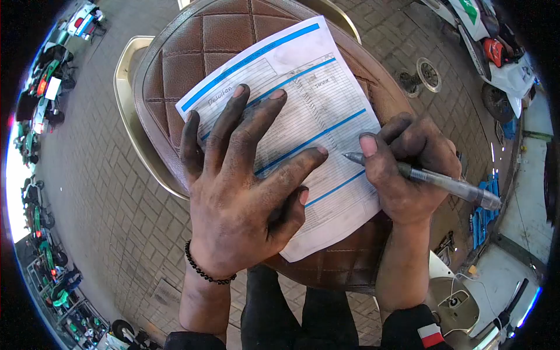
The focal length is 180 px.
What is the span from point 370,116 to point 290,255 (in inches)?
6.50

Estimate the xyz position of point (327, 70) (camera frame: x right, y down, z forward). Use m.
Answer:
(0.038, -0.096, 0.128)

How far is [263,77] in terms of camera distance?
5.05 inches

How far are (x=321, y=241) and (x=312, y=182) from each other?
7.1cm

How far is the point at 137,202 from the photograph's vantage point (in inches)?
40.85

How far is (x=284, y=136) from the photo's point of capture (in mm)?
145

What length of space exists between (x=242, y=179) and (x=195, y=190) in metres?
0.049

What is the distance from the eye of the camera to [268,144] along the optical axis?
0.146 metres

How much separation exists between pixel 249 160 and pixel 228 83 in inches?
2.79

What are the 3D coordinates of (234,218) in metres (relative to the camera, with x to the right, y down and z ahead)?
(-0.033, 0.025, 0.120)

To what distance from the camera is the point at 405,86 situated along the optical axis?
0.826 m

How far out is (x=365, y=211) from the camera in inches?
7.05

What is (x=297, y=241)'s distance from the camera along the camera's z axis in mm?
184

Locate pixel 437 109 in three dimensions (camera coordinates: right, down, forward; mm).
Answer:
(1121, -535, 857)

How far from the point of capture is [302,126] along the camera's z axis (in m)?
0.143

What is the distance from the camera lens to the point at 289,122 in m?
0.142
